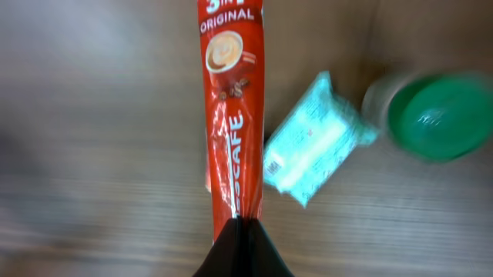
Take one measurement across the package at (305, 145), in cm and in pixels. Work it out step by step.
Actual size ≈ 12.0 cm
Endpoints: (267, 182), (349, 104)
Size in pixels = √((349 - 267)² + (182 - 104)²) = 113 px
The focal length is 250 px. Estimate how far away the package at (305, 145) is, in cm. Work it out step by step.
Distance = focal length · actual size / size in pixels = 250 · 12.0 / 113 = 26.5 cm
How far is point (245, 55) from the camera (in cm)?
9.2
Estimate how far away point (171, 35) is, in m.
0.260
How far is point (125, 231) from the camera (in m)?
0.349
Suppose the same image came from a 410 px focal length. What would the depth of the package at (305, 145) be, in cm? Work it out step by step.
Distance = focal length · actual size / size in pixels = 410 · 12.0 / 113 = 43.5 cm
